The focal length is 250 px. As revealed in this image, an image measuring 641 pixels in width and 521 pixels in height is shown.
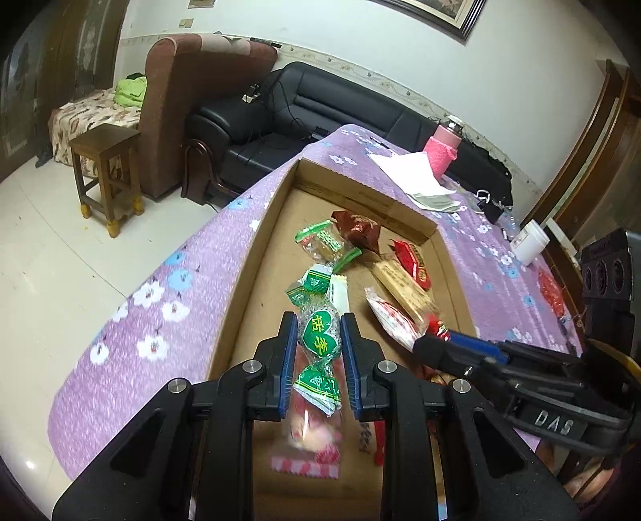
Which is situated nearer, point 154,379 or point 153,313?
point 154,379

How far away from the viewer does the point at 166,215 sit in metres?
1.162

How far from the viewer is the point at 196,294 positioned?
0.513 feet

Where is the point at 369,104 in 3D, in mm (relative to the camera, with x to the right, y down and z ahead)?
(318, -964, 1270)

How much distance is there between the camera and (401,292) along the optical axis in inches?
8.43

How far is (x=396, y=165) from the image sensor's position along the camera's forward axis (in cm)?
51.0

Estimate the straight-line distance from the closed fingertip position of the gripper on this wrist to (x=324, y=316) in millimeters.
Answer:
17

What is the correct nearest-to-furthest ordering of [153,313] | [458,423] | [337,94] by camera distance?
[458,423] → [153,313] → [337,94]

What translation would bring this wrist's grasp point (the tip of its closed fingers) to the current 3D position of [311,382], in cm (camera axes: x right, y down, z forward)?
(-0.3, 2.0, -2.9)

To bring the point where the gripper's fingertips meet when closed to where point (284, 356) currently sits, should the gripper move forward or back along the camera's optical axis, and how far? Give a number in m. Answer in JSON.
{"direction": "back", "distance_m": 0.043}

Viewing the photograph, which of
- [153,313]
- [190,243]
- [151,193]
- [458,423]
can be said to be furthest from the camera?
[151,193]

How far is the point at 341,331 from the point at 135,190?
1385mm

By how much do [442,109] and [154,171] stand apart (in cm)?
185.5

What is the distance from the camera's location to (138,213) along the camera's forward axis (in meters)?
1.090

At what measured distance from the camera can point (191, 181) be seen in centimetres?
122.6

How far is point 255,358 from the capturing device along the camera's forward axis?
0.087m

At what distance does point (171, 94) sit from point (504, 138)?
6.953ft

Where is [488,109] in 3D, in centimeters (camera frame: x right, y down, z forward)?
(121.3, -108.7, 118.6)

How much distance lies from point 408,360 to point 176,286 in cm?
18.9

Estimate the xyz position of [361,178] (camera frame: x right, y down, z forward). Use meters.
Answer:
(0.074, -0.140, 0.391)

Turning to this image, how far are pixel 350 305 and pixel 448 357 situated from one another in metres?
0.098

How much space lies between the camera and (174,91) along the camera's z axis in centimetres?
77.6

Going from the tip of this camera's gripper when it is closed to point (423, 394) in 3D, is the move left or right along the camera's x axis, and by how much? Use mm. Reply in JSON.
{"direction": "right", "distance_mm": 35}

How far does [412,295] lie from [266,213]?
14.8 cm

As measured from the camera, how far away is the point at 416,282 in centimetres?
23.7

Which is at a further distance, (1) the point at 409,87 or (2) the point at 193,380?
(1) the point at 409,87

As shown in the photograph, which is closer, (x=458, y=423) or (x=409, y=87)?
(x=458, y=423)
